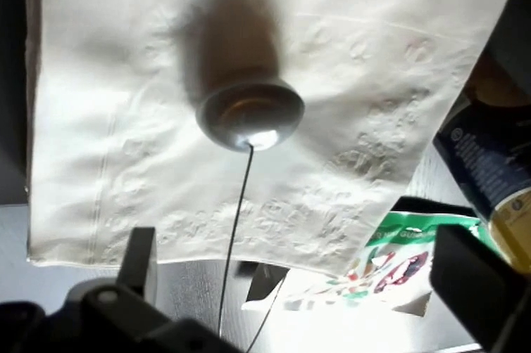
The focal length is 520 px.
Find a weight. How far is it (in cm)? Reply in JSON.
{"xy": [250, 118], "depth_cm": 19.0}
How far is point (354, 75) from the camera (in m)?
0.20
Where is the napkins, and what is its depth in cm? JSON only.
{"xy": [169, 200], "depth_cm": 23.5}
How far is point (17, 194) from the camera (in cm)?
28.8
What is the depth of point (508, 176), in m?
0.26
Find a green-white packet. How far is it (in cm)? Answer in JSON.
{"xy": [400, 256], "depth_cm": 44.8}
